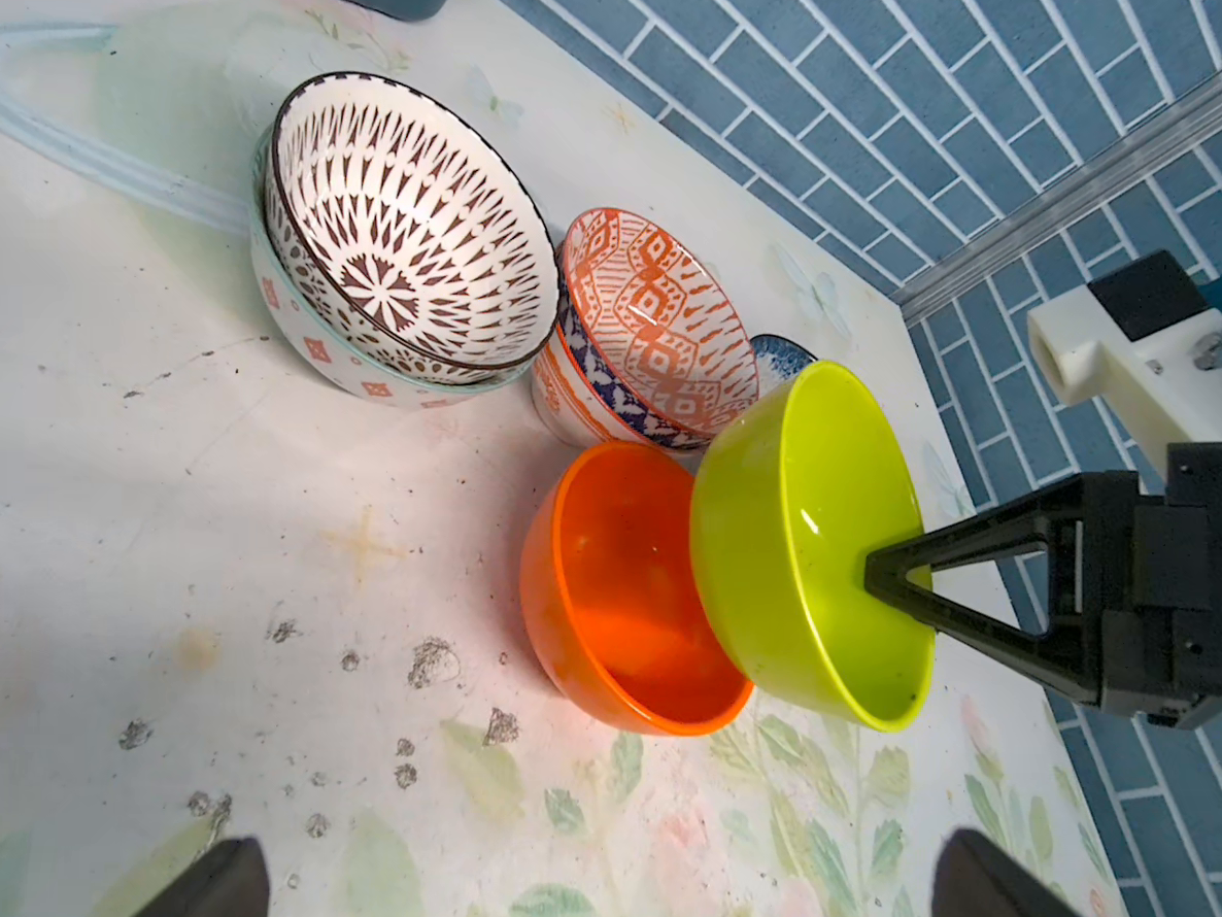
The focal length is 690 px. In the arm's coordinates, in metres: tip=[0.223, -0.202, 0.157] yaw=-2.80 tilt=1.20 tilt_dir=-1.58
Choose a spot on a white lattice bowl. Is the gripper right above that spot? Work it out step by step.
White lattice bowl: pixel (406, 231)
Where the gripper would land: (235, 902)
Offset right in the picture ≈ -0.004 m
Offset up in the picture ≈ 0.227 m
Picture right, in the arm's axes = (cos(yaw), sin(yaw)) = (cos(-2.80), sin(-2.80)) = (-0.942, -0.335)
Picture up, in the arm's axes = (-sin(yaw), cos(yaw)) = (0.335, -0.942)
Move = offset right · picture right + offset up · picture up = -0.004 · (-0.942, -0.335) + 0.227 · (0.335, -0.942) = (0.080, -0.212) m
Target = tip + move = (0.223, -0.202) + (0.080, -0.212) = (0.303, -0.414) m
Distance to move = √(0.080² + (-0.212)²) = 0.227 m
Lined up (within 0.02 m)? 0.227 ≥ 0.02, so no
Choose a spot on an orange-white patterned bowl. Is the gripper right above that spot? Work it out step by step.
Orange-white patterned bowl: pixel (645, 326)
Where the gripper would land: (235, 902)
Offset right in the picture ≈ 0.121 m
Offset up in the picture ≈ 0.240 m
Picture right, in the arm's axes = (cos(yaw), sin(yaw)) = (cos(-2.80), sin(-2.80)) = (-0.942, -0.335)
Picture up, in the arm's axes = (-sin(yaw), cos(yaw)) = (0.335, -0.942)
Move = offset right · picture right + offset up · picture up = 0.121 · (-0.942, -0.335) + 0.240 · (0.335, -0.942) = (-0.034, -0.267) m
Target = tip + move = (0.223, -0.202) + (-0.034, -0.267) = (0.189, -0.469) m
Distance to move = √((-0.034)² + (-0.267)²) = 0.269 m
Lined up (within 0.02 m)? 0.269 ≥ 0.02, so no
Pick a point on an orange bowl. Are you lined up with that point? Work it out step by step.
Orange bowl: pixel (612, 593)
Where the gripper would land: (235, 902)
Offset right in the picture ≈ 0.115 m
Offset up in the picture ≈ 0.107 m
Picture right, in the arm's axes = (cos(yaw), sin(yaw)) = (cos(-2.80), sin(-2.80)) = (-0.942, -0.335)
Picture up, in the arm's axes = (-sin(yaw), cos(yaw)) = (0.335, -0.942)
Move = offset right · picture right + offset up · picture up = 0.115 · (-0.942, -0.335) + 0.107 · (0.335, -0.942) = (-0.072, -0.139) m
Target = tip + move = (0.223, -0.202) + (-0.072, -0.139) = (0.151, -0.341) m
Distance to move = √((-0.072)² + (-0.139)²) = 0.157 m
Lined up (within 0.02 m)? 0.157 ≥ 0.02, so no
